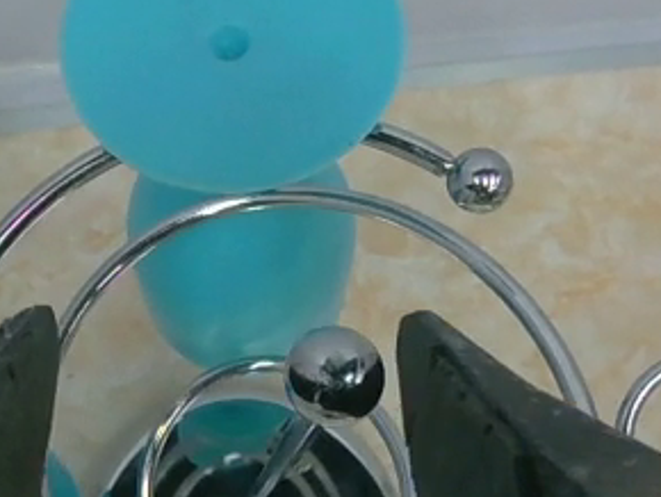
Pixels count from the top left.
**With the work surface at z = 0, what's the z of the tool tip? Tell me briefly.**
To bring its tips level with the work surface, the hand must descend 0.279 m.

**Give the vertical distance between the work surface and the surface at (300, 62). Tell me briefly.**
The surface at (300, 62) is 0.263 m above the work surface.

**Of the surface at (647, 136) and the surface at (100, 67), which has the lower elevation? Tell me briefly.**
Of the surface at (647, 136) and the surface at (100, 67), the surface at (647, 136) is lower.

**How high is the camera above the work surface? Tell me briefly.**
The camera is 0.424 m above the work surface.

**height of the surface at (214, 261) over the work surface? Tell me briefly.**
Measured up from the work surface, the surface at (214, 261) is at 0.175 m.

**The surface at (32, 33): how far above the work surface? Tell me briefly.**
Measured up from the work surface, the surface at (32, 33) is at 0.032 m.

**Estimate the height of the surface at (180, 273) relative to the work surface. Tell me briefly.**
Measured up from the work surface, the surface at (180, 273) is at 0.168 m.

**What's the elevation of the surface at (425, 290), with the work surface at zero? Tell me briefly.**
The surface at (425, 290) is 0.000 m above the work surface.

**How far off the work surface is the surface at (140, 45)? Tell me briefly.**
Measured up from the work surface, the surface at (140, 45) is at 0.262 m.

